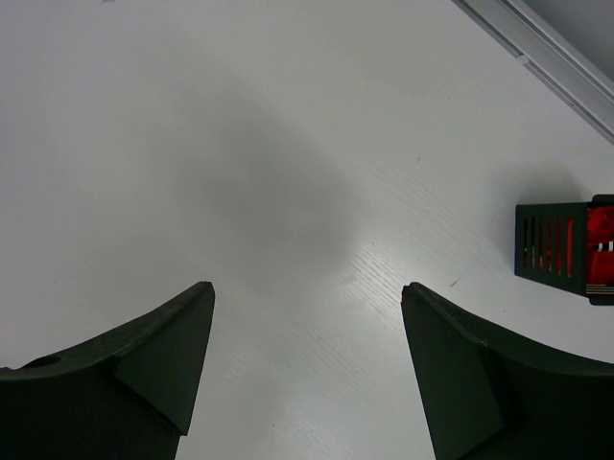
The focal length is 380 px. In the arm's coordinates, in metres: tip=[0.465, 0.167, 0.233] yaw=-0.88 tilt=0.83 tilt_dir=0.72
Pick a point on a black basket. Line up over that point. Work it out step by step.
Black basket: at (552, 241)
Going straight down, the gripper lands at: (315, 249)
Offset right in the image: about 0.208 m
Offset up in the image: about 0.011 m
Image right, in the arm's axes = (cos(yaw), sin(yaw)) = (cos(-0.88), sin(-0.88)) = (0.637, -0.771)
Image up, in the arm's axes = (-sin(yaw), cos(yaw)) = (0.771, 0.637)
Move = offset right * image right + offset up * image up = 0.208 * (0.637, -0.771) + 0.011 * (0.771, 0.637) = (0.141, -0.153) m
Target = tip + move = (0.465, 0.167) + (0.141, -0.153) = (0.606, 0.014) m
Length of the move = sqrt(0.141^2 + (-0.153)^2) = 0.208 m
Lined up already (within 0.02 m)? 0.208 >= 0.02, so no
